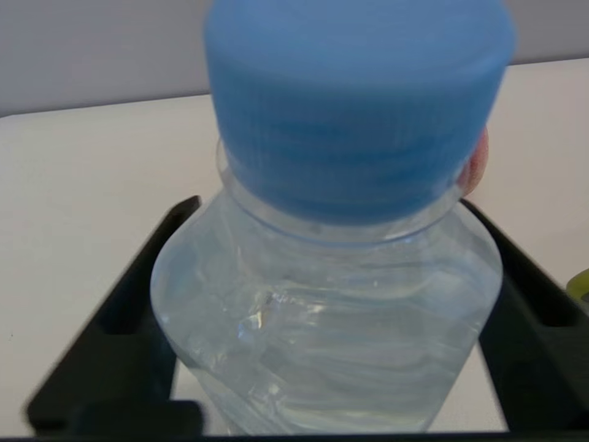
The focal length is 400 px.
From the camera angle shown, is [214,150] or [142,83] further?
[142,83]

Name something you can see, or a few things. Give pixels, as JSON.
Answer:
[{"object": "bottle", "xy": [324, 294]}]

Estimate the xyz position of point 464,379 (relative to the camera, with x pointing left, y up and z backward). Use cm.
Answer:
(-8.0, -7.5, -18.5)

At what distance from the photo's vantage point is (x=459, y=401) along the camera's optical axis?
0.586 ft

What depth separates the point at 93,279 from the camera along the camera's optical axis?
22.0cm

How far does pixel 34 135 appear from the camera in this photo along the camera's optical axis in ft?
0.991

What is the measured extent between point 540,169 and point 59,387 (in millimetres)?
309

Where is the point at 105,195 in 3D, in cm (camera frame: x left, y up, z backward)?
(12.6, 1.7, -26.2)

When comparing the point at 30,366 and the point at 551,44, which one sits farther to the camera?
the point at 551,44

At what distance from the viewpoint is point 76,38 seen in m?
0.291

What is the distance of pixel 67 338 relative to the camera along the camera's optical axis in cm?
19.7

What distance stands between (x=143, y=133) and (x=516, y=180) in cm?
27.4

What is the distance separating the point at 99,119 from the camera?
316 mm

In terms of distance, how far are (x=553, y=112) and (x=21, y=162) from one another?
415 mm

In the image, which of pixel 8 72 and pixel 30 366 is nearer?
pixel 30 366

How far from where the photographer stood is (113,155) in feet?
0.943

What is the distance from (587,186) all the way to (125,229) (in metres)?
0.306

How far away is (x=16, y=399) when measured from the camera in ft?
0.584
